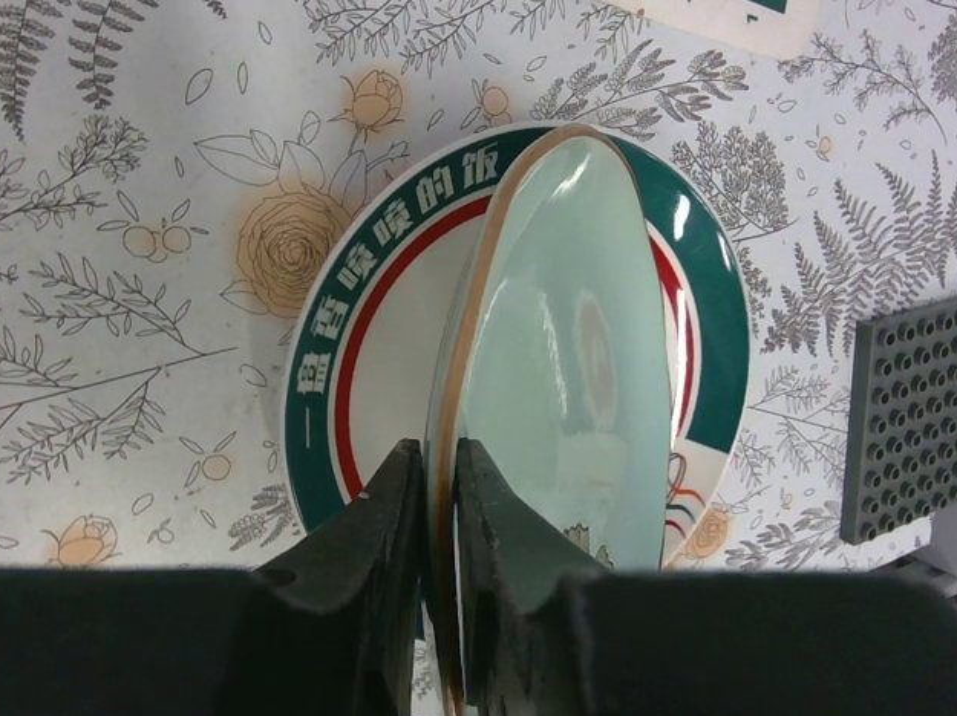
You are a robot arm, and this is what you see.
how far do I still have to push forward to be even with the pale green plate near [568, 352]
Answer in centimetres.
About 4.5 centimetres.
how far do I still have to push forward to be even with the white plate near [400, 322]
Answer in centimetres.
About 6.9 centimetres.
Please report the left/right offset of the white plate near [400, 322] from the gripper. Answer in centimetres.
Left 1.3 centimetres.
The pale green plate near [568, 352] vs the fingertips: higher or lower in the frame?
Higher.
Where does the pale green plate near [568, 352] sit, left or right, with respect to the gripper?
Right.
